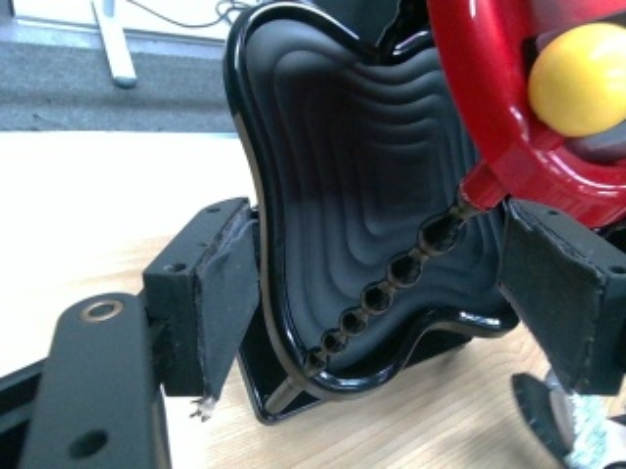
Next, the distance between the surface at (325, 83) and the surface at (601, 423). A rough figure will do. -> 41 cm
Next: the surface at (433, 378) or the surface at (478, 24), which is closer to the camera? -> The surface at (478, 24)
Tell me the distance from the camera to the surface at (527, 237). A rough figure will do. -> 9 cm
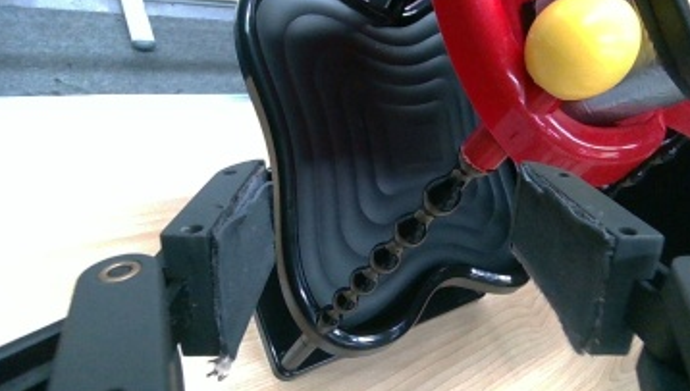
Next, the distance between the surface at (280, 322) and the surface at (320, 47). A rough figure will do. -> 24 cm
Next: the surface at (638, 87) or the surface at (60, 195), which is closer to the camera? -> The surface at (638, 87)
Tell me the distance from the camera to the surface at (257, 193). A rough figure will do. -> 10 cm
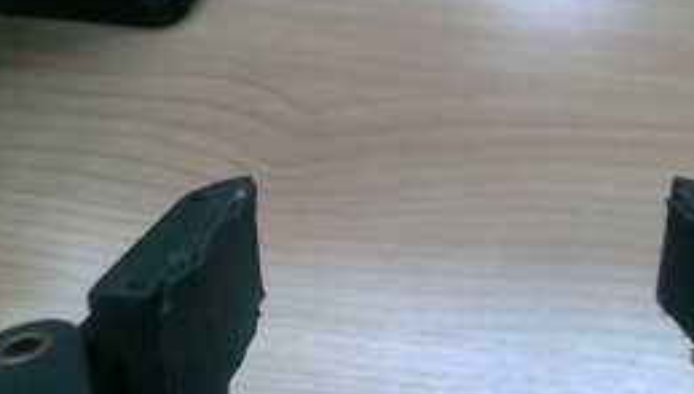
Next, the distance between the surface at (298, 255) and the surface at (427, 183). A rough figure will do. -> 5 cm
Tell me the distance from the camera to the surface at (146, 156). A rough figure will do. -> 21 cm
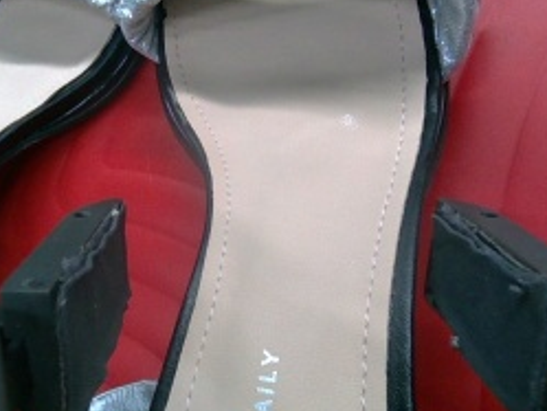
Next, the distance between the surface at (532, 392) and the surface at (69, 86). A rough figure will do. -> 17 cm
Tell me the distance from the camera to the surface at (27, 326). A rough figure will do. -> 7 cm
